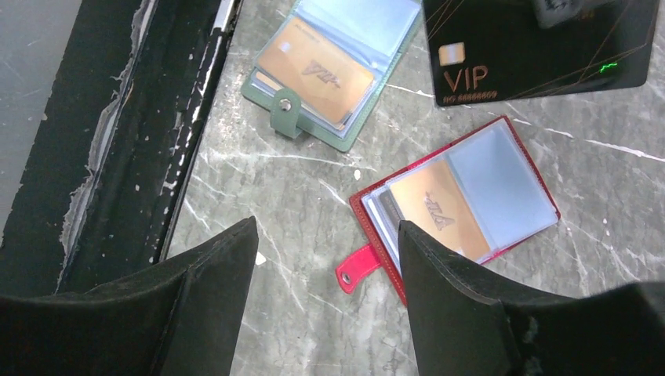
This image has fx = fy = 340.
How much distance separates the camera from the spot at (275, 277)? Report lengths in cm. 27.8 cm
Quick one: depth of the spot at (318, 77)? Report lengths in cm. 28.5 cm
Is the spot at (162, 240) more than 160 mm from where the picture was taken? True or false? true
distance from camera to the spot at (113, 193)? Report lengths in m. 0.273 m
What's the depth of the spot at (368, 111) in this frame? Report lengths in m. 0.291 m
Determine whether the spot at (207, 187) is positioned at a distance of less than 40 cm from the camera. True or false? true
